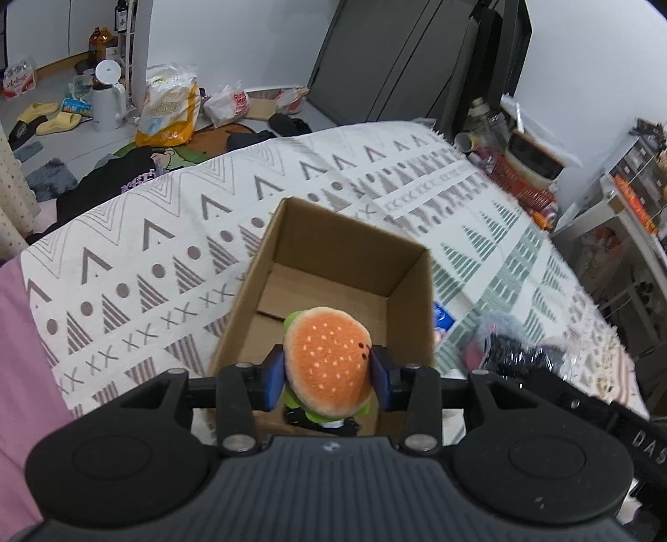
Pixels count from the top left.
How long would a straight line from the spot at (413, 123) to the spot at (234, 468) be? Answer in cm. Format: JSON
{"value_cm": 79.4}
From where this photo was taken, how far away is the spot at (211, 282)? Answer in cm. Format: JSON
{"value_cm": 31.3}
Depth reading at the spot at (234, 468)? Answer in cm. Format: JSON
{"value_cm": 5.0}
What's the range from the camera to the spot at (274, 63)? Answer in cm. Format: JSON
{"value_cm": 121.9}
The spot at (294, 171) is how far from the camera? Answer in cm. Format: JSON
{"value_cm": 43.9}
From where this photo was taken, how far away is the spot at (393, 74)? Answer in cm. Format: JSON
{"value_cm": 115.2}
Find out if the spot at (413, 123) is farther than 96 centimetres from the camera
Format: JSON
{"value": false}
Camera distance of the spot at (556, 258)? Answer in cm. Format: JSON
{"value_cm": 57.3}
